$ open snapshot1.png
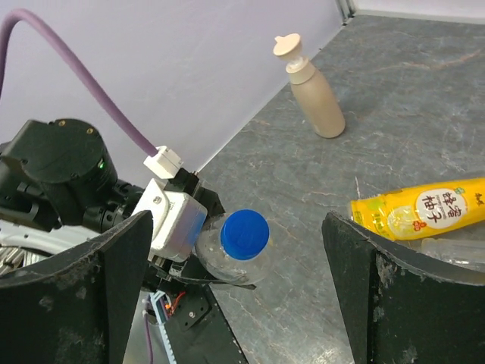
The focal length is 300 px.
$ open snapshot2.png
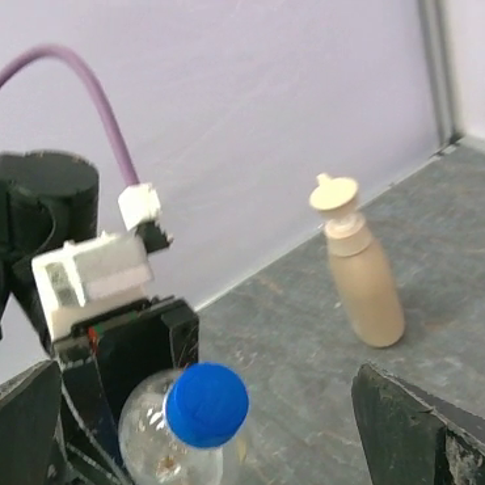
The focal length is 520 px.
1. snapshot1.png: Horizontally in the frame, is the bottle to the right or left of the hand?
right
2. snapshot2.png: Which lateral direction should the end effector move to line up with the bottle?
right
